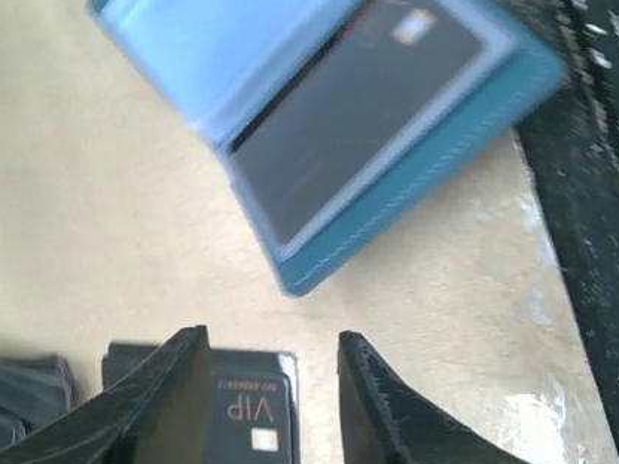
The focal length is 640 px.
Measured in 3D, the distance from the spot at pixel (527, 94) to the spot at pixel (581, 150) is 4.6 cm.
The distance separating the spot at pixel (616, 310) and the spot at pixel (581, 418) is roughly 3.9 cm.
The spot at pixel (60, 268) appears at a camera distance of 27.6 cm.
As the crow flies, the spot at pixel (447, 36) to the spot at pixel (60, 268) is 18.8 cm.
